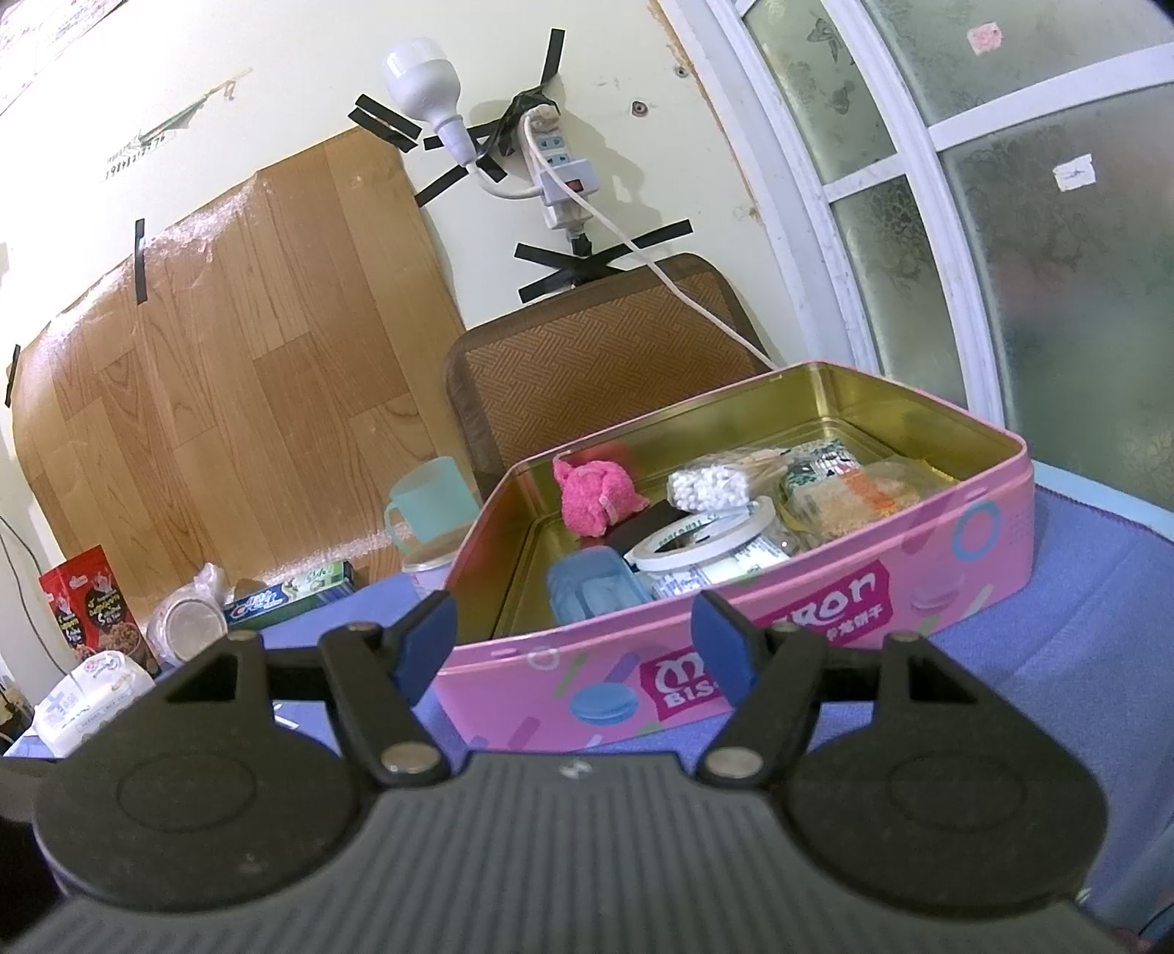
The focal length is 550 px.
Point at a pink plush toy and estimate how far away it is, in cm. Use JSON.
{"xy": [601, 494], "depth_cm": 44.0}
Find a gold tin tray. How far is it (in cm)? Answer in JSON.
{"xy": [519, 534], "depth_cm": 45.8}
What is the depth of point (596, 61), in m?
0.58
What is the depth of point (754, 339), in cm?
64.1
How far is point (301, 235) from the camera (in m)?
0.57
